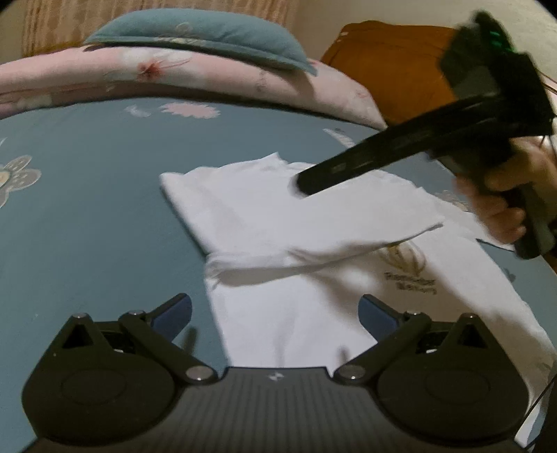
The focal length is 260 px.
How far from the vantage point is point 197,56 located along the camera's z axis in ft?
1.872

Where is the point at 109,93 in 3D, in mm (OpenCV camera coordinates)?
(-467, -398, 535)

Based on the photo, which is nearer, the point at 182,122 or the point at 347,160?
the point at 347,160

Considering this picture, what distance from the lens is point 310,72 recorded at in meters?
0.675

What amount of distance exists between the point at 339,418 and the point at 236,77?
30.33 inches

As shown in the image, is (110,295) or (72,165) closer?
(110,295)

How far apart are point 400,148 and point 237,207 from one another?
193 mm

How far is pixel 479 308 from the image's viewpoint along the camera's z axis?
247 mm

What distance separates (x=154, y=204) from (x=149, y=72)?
52.9cm

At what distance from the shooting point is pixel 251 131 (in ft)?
1.673

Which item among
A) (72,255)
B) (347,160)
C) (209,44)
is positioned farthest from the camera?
(209,44)

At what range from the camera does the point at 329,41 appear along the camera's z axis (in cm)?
157.0

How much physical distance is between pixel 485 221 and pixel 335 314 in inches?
5.57

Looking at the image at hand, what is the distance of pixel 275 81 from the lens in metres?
0.683

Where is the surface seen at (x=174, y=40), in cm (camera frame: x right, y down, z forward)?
(-28.2, -54.2, 53.0)

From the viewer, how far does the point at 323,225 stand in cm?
29.5

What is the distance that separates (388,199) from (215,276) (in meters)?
0.323

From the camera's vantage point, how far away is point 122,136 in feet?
1.207

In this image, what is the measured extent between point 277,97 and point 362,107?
0.370m

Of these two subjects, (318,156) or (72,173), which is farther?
(318,156)

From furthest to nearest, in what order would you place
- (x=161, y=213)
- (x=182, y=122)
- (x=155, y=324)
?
(x=182, y=122)
(x=161, y=213)
(x=155, y=324)

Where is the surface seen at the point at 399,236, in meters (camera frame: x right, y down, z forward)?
(0.165, 0.002, 0.318)

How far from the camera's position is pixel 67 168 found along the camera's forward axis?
0.262 meters
